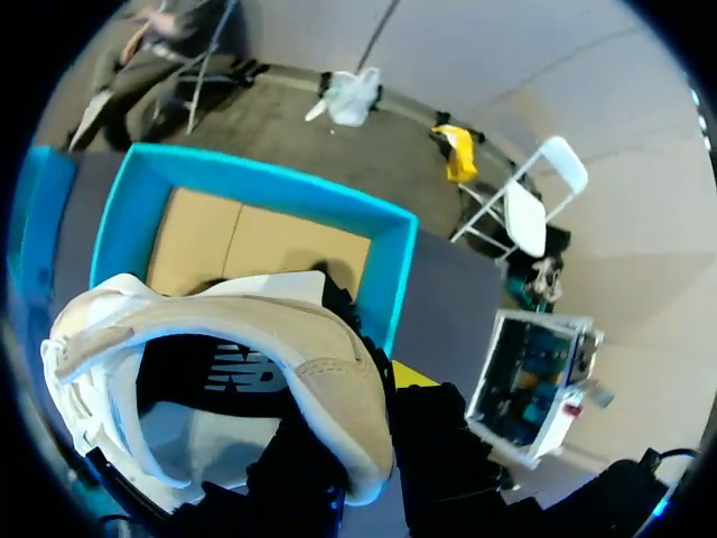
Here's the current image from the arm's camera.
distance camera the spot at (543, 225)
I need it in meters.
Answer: 1.10 m
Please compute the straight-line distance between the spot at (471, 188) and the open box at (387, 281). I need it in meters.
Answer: 1.47 m
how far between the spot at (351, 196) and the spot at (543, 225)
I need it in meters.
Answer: 1.35 m
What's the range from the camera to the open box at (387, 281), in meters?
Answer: 0.27 m
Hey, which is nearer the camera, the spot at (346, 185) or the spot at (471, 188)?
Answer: the spot at (346, 185)
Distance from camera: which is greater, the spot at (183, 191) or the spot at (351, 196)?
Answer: the spot at (183, 191)
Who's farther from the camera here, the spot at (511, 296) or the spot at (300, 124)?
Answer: the spot at (511, 296)
